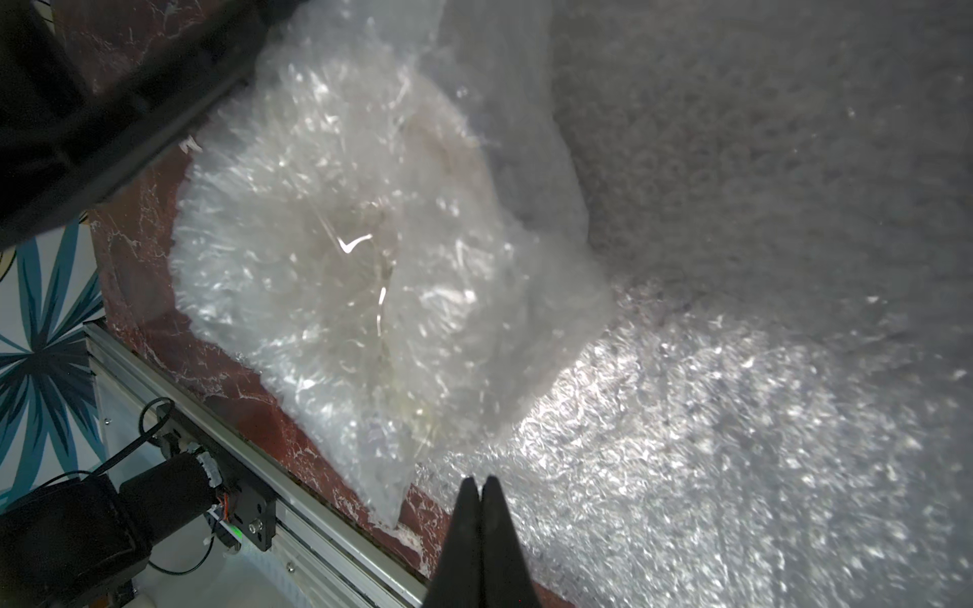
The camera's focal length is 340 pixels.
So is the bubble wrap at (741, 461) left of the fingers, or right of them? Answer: Should be right.
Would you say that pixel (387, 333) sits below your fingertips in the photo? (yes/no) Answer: No.
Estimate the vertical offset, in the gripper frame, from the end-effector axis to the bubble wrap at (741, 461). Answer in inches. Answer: The gripper should go 1.2 inches down.
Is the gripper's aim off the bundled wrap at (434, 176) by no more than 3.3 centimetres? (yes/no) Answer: No
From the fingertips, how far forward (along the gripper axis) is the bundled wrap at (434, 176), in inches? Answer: 0.4 inches.
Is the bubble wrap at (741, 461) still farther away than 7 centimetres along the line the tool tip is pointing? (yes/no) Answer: No
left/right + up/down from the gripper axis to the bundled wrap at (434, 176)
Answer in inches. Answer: Shift 0.4 inches left and 3.1 inches up.
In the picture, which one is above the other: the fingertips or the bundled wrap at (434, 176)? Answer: In the picture, the bundled wrap at (434, 176) is above the fingertips.
